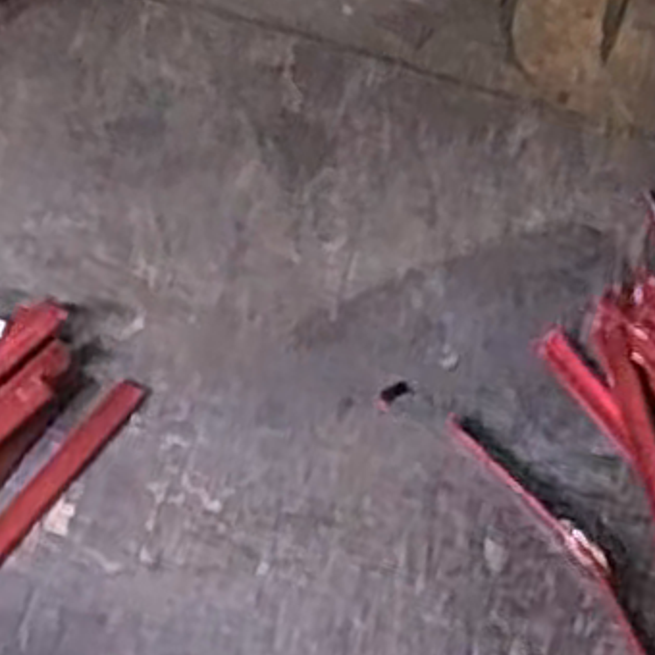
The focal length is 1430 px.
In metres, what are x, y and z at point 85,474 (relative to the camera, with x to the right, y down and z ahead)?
(-0.101, 0.061, 0.609)

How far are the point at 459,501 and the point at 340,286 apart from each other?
0.365 ft

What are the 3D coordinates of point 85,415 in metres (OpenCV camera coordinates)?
(-0.102, 0.036, 0.615)

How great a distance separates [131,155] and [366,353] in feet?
0.489

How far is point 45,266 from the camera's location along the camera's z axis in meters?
0.650

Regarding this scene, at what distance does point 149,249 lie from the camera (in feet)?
2.141

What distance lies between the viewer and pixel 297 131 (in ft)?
2.212

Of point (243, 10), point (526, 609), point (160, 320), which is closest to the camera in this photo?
point (526, 609)

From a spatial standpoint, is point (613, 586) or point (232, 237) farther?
point (232, 237)

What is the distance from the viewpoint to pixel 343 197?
0.661 meters

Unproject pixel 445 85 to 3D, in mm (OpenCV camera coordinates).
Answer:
(57, -117, 686)

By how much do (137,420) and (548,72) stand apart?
0.268 m

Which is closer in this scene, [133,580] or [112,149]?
[133,580]

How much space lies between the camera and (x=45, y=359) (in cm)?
61.4

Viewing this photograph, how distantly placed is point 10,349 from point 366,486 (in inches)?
6.31

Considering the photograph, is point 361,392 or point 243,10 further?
point 243,10

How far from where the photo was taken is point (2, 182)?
0.670 metres

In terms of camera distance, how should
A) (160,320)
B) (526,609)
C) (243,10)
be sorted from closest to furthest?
(526,609), (160,320), (243,10)

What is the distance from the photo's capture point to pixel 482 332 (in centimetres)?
63.3

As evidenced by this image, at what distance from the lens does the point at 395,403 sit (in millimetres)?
619

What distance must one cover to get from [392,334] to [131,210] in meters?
0.134

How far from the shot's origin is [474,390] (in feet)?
2.038

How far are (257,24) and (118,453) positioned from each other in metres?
0.231
